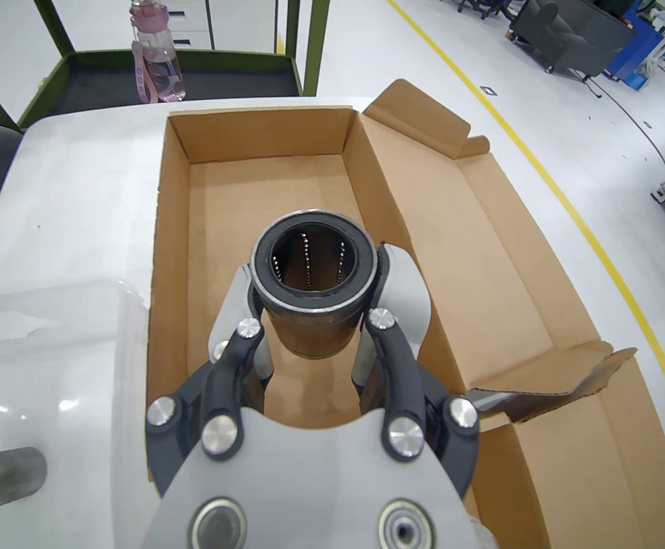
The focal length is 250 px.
Q: Camera-wise, the surface at [500, 431] or the surface at [355, 23], which is closer?
A: the surface at [500, 431]
Q: Camera-wise, the surface at [209, 402] or the surface at [405, 49], which is closer?
A: the surface at [209, 402]
Q: Camera-wise, the surface at [314, 371] or the surface at [291, 529], which is closer?
A: the surface at [291, 529]
Q: So how far away from us is the surface at [80, 391] in this picture?
A: 20.1 centimetres
Q: How far from the surface at [500, 431] is the surface at [405, 49]?
A: 266.1 centimetres
Q: How much distance lies between the surface at [80, 391] and the surface at [291, 529], point to point?
A: 26.5 centimetres
